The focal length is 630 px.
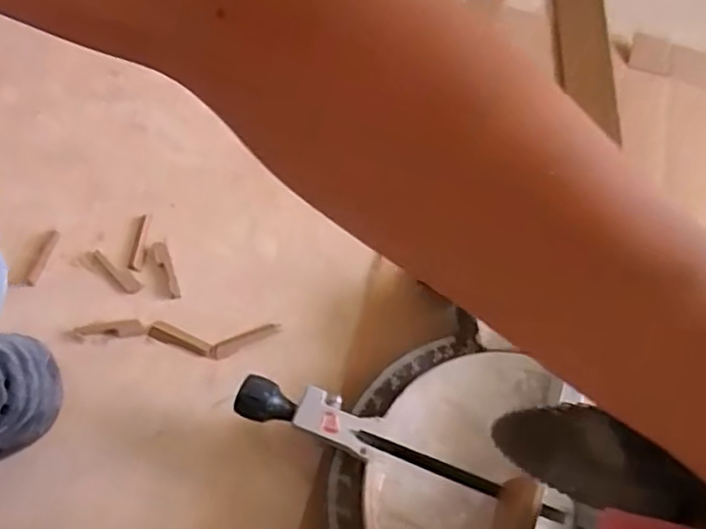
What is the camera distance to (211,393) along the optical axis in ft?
2.105

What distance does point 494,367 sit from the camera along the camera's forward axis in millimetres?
579

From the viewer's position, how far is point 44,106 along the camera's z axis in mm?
777

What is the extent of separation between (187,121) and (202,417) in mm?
343

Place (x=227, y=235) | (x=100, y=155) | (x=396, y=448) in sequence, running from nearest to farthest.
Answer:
1. (x=396, y=448)
2. (x=227, y=235)
3. (x=100, y=155)

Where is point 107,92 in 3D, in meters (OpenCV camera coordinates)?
(-0.292, -0.205, 0.756)

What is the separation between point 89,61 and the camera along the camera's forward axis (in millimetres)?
743

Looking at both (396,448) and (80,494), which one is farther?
(80,494)

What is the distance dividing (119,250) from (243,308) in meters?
0.155

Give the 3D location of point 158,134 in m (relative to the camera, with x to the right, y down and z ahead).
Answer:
(-0.234, -0.157, 0.763)

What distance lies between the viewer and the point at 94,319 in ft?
2.158

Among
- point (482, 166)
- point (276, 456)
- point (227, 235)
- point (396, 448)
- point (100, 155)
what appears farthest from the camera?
point (100, 155)

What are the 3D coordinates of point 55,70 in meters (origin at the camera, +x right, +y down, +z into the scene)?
(-0.356, -0.233, 0.760)

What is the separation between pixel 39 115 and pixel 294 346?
439mm

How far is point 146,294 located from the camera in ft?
2.213

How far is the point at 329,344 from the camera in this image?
2.175 ft

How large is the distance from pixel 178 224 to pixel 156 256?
0.045m

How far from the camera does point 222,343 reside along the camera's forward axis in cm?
65.6

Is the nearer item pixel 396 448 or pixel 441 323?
pixel 396 448

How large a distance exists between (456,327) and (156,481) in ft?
1.109

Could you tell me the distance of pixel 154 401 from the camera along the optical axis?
637 millimetres

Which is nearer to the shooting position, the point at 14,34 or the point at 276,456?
the point at 276,456

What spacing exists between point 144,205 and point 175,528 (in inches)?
13.64
